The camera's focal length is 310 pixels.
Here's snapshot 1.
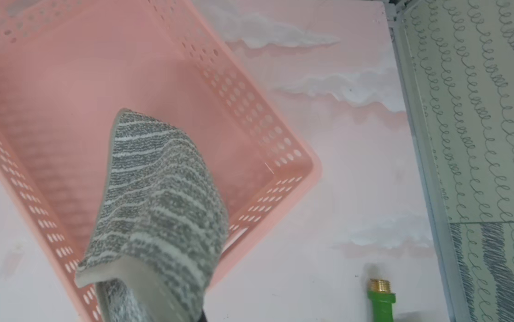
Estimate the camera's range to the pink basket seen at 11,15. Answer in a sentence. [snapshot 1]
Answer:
It's 286 mm away.
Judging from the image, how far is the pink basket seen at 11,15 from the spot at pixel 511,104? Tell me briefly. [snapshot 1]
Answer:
Straight line: 584 mm.
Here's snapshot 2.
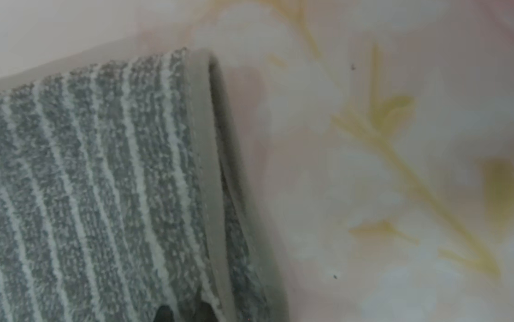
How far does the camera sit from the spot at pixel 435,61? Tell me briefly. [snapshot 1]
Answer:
Estimated at 535 mm.
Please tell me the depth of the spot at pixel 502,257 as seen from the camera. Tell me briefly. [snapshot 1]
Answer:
463 mm, roughly.
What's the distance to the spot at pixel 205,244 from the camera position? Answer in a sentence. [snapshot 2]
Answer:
The camera is 113 mm from the spot at pixel 205,244.
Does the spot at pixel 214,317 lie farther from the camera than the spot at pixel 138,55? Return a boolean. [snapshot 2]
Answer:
False
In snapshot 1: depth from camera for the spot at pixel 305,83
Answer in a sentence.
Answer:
The camera is 451 mm from the spot at pixel 305,83.
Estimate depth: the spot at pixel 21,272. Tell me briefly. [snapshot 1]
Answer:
Close to 284 mm.
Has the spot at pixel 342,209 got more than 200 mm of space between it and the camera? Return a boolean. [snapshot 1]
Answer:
True
